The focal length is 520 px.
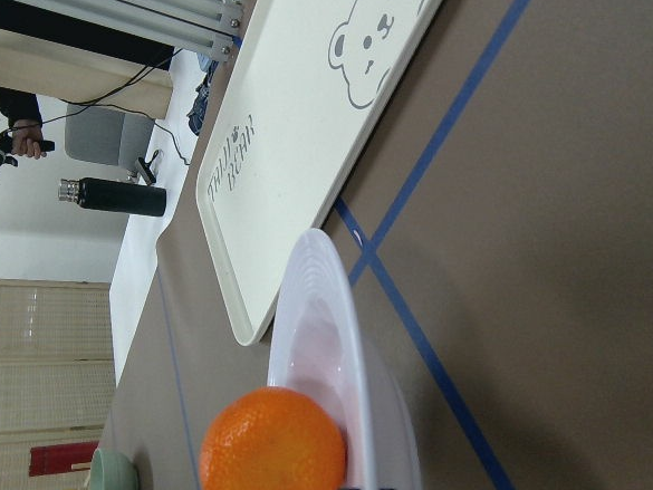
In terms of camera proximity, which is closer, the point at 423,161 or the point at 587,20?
the point at 587,20

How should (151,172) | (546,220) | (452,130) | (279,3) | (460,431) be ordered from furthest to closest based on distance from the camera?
(151,172), (279,3), (452,130), (460,431), (546,220)

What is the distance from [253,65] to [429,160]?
1.016 feet

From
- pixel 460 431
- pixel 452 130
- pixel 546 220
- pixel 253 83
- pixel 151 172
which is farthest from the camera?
pixel 151 172

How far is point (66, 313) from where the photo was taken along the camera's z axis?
7.663ft

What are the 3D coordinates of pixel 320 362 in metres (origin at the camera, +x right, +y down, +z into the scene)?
(-0.003, 0.059, 0.262)

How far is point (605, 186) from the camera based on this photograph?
0.215 m

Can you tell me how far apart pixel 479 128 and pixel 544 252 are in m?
0.078

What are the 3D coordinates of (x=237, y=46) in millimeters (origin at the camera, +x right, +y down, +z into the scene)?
(-102, -227, 587)

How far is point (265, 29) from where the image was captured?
0.529 m

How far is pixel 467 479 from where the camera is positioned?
0.262 meters

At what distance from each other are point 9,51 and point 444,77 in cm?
118.0

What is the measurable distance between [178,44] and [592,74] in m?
0.481

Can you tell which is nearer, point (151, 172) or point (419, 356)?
point (419, 356)

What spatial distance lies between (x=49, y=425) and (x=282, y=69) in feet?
6.117

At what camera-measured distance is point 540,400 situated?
0.759ft

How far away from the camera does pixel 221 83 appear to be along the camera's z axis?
626 mm

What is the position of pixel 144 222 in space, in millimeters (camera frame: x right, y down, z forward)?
(-486, -60, 1378)

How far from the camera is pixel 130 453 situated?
34.21 inches

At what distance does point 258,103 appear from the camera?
52.9cm

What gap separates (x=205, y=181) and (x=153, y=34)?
17.6 centimetres

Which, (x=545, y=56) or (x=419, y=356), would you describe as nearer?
(x=545, y=56)

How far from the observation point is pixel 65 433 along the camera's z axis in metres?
1.870
